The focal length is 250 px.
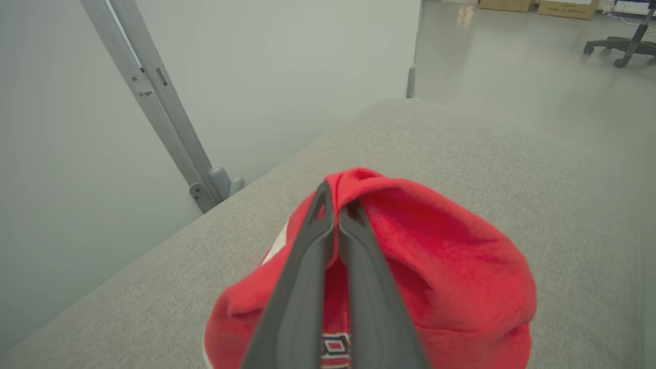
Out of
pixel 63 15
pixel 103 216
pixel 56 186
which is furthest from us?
pixel 103 216

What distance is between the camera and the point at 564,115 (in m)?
1.251

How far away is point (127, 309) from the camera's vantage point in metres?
0.239

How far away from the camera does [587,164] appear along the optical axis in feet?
1.135

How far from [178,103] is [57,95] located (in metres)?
0.178

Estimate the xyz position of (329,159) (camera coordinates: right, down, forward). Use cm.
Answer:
(0.1, -3.1, 43.0)

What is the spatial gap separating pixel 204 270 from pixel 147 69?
37.8 centimetres

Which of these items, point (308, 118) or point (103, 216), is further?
point (308, 118)

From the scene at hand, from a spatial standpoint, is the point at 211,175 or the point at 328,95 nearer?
the point at 211,175

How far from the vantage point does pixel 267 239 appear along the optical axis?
30.1cm

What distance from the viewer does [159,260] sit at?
0.285 metres

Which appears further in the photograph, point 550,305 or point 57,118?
point 57,118

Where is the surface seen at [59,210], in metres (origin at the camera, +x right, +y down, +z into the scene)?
(-0.448, 0.056, 0.390)

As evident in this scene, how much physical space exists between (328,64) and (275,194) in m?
0.550

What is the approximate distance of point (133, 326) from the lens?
22.7 centimetres

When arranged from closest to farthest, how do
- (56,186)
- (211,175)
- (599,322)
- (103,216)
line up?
(599,322)
(56,186)
(103,216)
(211,175)

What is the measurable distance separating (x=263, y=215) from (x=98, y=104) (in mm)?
338

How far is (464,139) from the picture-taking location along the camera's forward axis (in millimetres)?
419

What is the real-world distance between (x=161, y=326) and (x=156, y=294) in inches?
1.42

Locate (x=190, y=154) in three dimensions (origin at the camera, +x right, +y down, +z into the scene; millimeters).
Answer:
(-299, -50, 537)

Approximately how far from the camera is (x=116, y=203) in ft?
1.490

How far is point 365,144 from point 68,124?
477mm

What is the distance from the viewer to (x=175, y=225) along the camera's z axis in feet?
1.826
